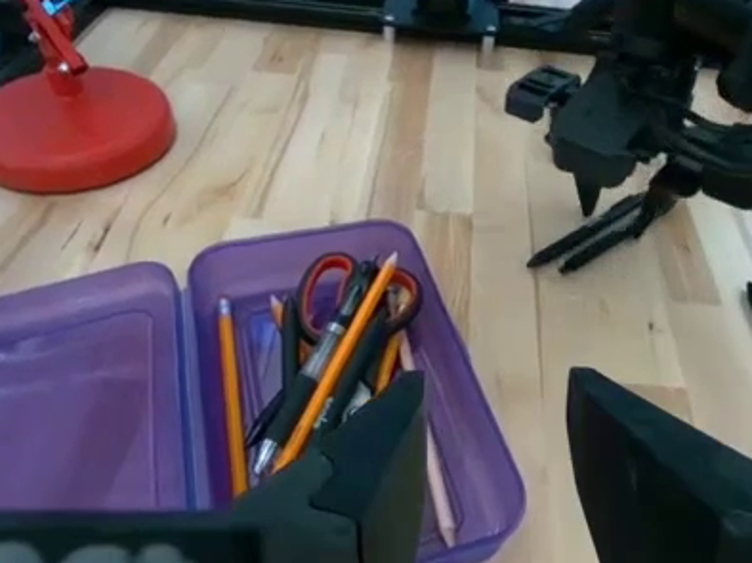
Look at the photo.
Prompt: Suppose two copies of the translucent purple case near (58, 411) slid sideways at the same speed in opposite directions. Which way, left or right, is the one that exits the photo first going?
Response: left

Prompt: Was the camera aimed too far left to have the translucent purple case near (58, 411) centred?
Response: no

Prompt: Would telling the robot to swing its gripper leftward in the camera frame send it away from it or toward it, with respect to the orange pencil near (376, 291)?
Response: toward it

